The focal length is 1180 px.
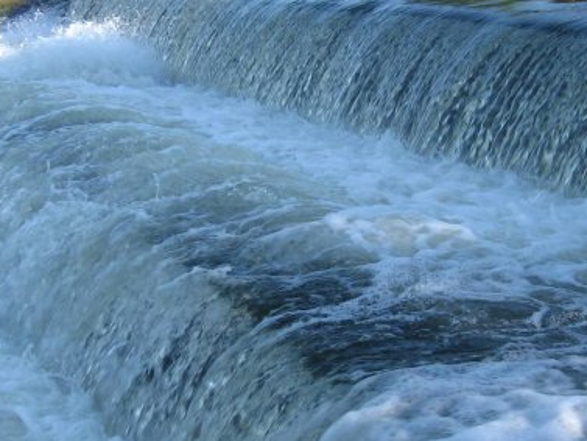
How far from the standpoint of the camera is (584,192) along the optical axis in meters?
6.02

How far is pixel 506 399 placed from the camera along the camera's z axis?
3.30 metres

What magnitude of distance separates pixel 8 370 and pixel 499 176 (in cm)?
297

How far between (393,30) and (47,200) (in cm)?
320

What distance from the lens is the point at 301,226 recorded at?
518 cm

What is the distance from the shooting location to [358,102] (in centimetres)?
810

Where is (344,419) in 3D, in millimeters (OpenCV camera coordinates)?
(140, 544, 3202)

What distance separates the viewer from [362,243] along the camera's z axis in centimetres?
496

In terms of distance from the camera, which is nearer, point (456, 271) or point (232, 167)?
point (456, 271)

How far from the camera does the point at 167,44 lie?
11239 mm

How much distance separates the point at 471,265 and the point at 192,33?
6.56m

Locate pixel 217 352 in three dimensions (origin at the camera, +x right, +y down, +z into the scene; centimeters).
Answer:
(-26, 45, 398)

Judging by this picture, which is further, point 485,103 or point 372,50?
point 372,50

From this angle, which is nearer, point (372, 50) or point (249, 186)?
point (249, 186)

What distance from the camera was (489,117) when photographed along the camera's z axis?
22.6 feet

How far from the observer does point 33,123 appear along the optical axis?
7.55m

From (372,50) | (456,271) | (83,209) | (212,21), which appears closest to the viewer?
(456,271)

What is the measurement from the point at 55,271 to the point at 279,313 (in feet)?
5.25

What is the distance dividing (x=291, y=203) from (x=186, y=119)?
9.98 ft

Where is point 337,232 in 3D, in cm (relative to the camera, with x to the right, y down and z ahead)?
(19, 5, 510)

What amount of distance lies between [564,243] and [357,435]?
2.30m

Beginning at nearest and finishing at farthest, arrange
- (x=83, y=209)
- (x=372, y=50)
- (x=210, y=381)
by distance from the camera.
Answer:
(x=210, y=381), (x=83, y=209), (x=372, y=50)

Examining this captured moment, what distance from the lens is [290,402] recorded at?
348cm
